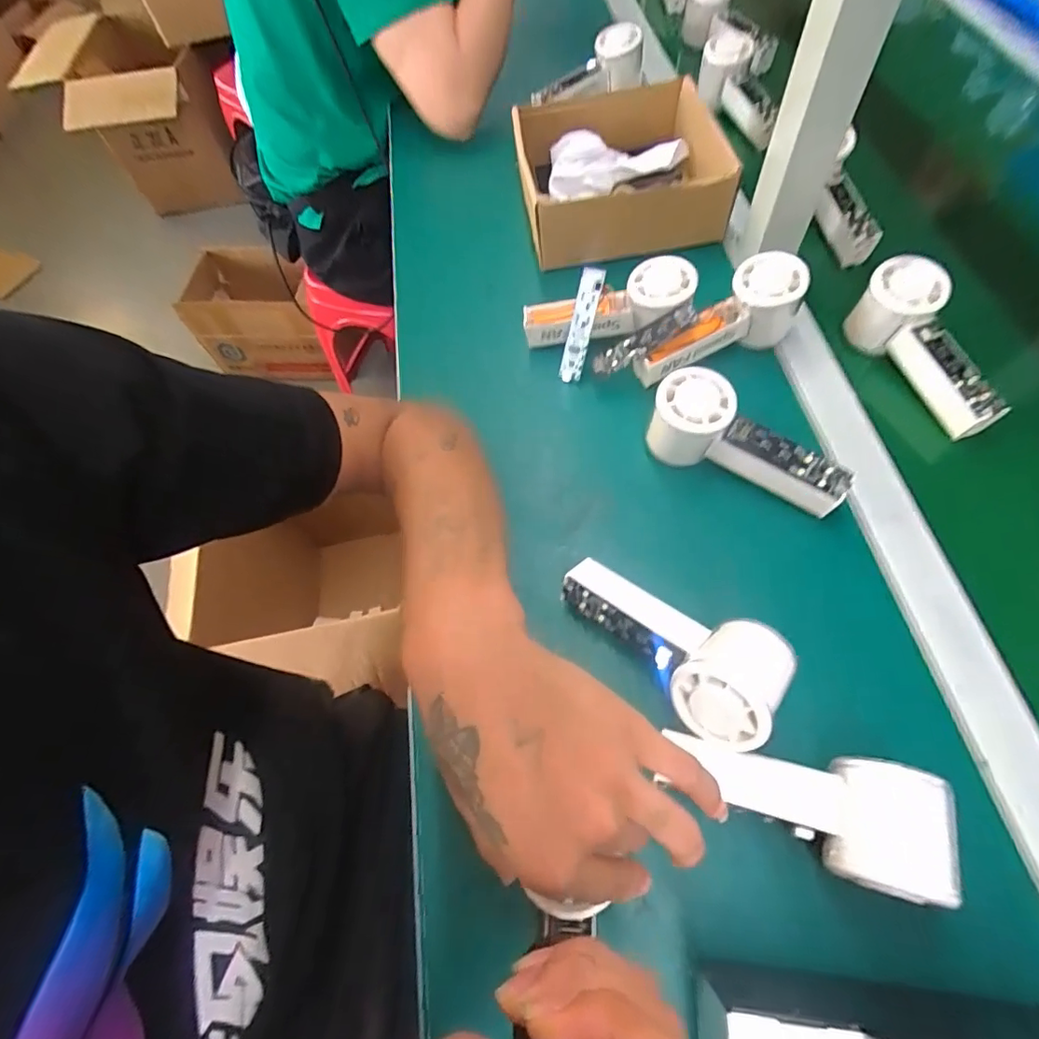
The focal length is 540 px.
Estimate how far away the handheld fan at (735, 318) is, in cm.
45.7
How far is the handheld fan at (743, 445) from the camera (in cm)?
40.6
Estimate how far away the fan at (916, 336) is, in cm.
43.8
